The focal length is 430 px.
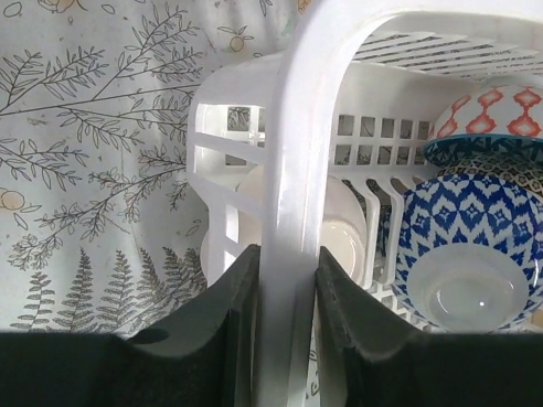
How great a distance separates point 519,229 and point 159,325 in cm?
20.8

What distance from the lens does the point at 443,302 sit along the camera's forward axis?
241 mm

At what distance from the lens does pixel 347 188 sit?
0.228 meters

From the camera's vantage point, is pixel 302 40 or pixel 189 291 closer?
pixel 302 40

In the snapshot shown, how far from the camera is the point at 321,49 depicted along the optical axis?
0.109m

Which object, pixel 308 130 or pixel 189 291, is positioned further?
pixel 189 291

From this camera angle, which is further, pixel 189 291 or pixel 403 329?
pixel 189 291

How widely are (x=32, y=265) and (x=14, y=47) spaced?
0.332ft

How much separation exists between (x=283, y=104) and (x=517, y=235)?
0.177m

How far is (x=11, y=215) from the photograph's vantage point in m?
0.206

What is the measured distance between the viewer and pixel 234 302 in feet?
0.306

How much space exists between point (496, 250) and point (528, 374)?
22.0 centimetres

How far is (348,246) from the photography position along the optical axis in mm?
221

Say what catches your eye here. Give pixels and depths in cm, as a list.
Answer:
- blue bowl (481,220): 22.4 cm
- red-patterned bowl (514,115): 21.4 cm

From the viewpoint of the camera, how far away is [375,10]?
0.369ft

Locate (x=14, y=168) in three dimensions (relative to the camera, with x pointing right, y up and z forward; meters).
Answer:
(-0.118, 0.016, 0.202)

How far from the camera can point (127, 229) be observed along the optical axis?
0.773 ft

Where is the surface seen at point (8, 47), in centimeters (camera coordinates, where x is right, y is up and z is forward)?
(-11.4, 6.8, 19.1)
